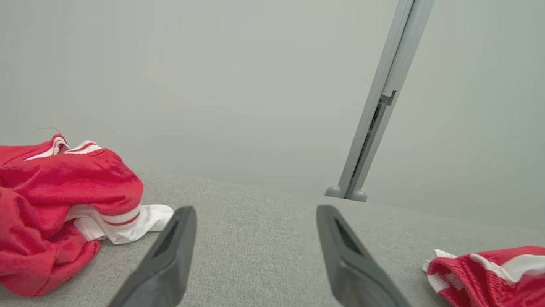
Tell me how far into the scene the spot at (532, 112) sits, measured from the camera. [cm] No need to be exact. It's 75 cm away.
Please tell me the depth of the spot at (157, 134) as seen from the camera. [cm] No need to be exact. Depth: 74 cm.
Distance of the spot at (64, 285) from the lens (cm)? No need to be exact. Estimated at 22 cm.
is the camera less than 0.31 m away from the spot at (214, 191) nope
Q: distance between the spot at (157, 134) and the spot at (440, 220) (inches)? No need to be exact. Roughly 25 in in a straight line.
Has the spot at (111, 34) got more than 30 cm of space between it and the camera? yep
